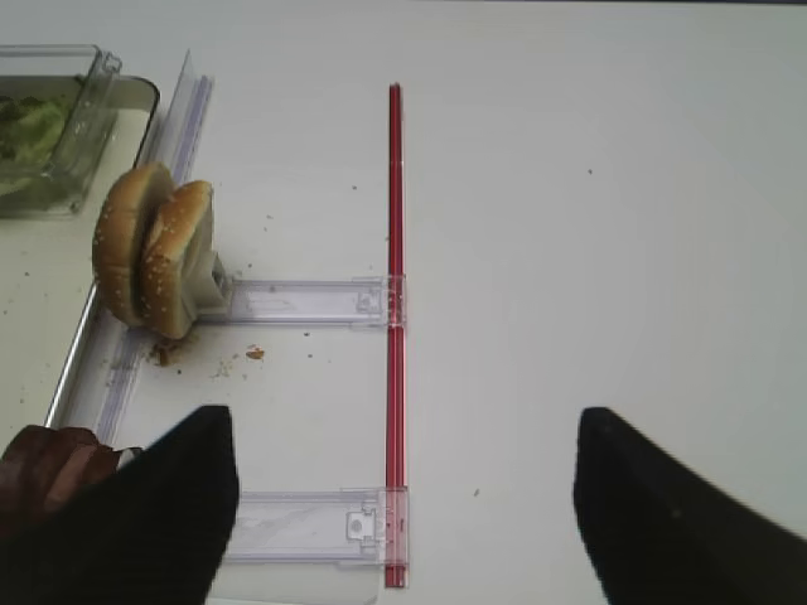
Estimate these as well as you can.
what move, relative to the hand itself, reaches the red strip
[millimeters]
4 to the left; 151 down; 177 forward

